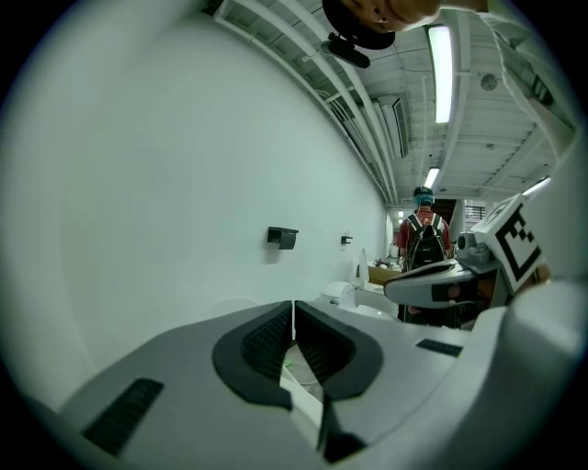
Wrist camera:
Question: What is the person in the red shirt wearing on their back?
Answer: A black backpack

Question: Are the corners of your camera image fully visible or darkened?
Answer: The corners are darkened, with black areas around a rounded fisheye view.

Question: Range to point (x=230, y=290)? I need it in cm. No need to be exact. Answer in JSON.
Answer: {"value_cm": 67}

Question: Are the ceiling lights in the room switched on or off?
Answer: The ceiling lights are switched on.

